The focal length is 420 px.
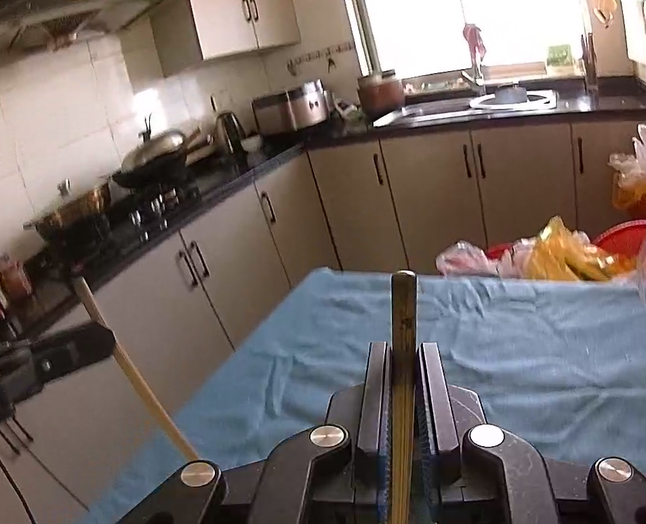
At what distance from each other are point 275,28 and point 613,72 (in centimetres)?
165.2

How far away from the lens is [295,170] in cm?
173.5

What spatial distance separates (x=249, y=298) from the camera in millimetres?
1531

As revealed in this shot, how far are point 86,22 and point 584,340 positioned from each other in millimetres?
1693

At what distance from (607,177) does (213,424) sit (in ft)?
4.595

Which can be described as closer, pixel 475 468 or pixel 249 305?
pixel 475 468

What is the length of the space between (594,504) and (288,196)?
5.542ft

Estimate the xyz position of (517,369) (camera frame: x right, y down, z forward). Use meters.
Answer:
(0.223, 0.130, 0.437)

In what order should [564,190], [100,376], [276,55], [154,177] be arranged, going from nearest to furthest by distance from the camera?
[100,376]
[564,190]
[154,177]
[276,55]

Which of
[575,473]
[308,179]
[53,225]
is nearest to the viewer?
[575,473]

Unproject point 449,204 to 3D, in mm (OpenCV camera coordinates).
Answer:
(494, -225, 1569)

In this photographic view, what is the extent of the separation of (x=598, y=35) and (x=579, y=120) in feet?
1.876

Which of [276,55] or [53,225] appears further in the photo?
[276,55]

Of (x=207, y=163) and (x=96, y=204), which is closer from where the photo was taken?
(x=96, y=204)

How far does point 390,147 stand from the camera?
157.3 centimetres

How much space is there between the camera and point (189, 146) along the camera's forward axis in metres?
1.438

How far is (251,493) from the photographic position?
0.072m

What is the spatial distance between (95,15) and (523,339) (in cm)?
163.9

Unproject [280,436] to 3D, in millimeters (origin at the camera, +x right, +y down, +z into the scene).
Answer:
(-55, 204, 461)

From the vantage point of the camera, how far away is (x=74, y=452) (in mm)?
917

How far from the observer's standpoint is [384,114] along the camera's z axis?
73.80 inches

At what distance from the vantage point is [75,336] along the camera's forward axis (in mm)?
170

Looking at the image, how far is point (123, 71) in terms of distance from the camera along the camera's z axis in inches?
60.85
